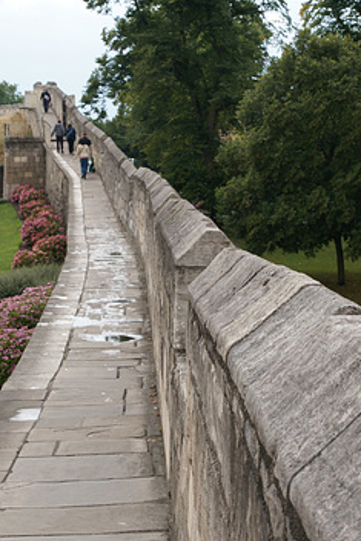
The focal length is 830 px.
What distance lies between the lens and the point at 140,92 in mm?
30196

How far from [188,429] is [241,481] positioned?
1560mm

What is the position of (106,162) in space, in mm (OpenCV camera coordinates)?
(-1952, -2873, 22154)

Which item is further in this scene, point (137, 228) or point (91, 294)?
point (137, 228)

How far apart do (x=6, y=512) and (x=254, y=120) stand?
19.6 metres

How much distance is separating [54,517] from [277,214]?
17282mm

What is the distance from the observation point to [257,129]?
2289cm

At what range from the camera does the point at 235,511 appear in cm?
213

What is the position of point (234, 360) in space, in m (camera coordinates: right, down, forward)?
(0.14, 0.24, 2.20)

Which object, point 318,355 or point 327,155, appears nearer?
point 318,355

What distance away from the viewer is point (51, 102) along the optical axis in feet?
150

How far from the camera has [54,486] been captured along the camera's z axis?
527 centimetres

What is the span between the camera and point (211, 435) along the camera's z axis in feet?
8.83

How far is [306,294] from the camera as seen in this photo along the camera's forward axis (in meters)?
2.13

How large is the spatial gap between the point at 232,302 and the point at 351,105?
19.8 meters

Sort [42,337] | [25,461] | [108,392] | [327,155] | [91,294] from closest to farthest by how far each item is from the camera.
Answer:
[25,461], [108,392], [42,337], [91,294], [327,155]

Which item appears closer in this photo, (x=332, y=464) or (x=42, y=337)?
(x=332, y=464)

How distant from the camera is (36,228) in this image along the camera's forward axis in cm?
2311

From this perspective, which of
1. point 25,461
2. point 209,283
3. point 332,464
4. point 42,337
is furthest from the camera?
point 42,337

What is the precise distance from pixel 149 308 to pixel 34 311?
2345mm

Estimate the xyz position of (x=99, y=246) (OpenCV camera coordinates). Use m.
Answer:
(-1.51, -0.44, 15.47)

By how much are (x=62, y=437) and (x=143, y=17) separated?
86.2ft

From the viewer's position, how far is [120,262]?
13886 millimetres
